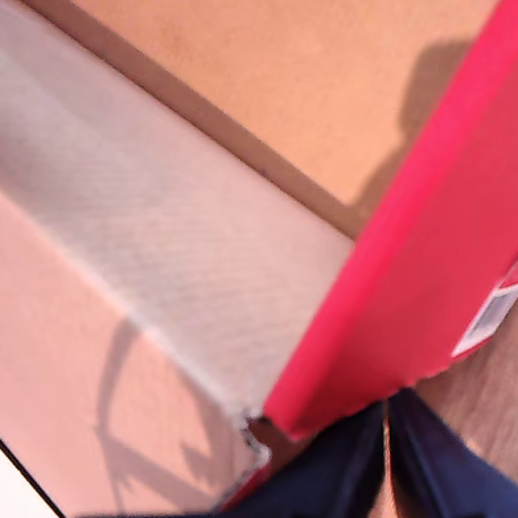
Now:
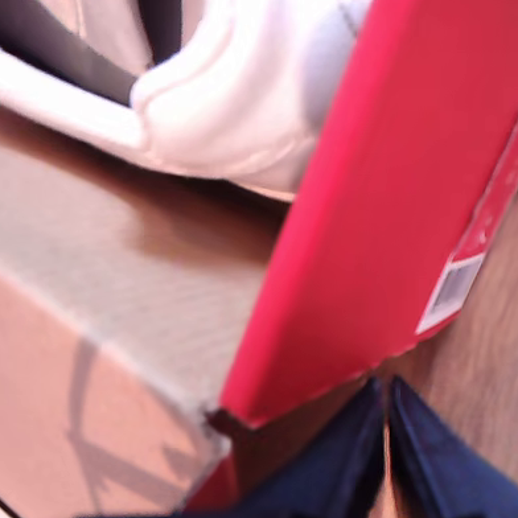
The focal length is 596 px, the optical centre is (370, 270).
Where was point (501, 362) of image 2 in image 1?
out of view
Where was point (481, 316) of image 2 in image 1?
out of view
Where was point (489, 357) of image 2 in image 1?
out of view
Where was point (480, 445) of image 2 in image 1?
out of view
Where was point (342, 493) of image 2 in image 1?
on the gripper
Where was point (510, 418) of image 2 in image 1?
out of view
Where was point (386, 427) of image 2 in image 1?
on the gripper
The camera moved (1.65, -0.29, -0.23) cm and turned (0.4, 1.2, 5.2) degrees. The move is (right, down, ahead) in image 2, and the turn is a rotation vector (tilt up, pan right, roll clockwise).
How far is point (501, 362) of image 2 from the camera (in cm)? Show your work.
Same point in image 1: out of view, so can't triangulate
Depth by eye ≈ 19.1 cm
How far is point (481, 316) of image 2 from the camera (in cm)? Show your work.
Same point in image 1: out of view, so can't triangulate
Depth by eye ≈ 19.3 cm
